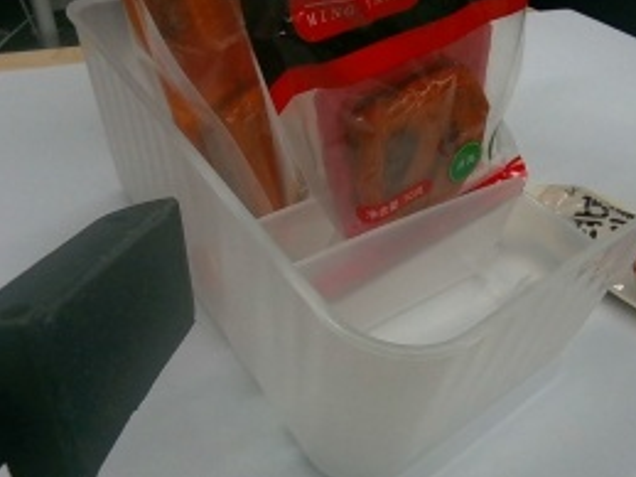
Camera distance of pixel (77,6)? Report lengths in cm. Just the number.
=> 24.8
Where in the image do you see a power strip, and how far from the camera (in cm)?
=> no power strip in view
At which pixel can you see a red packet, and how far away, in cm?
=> (406,70), 16.1 cm
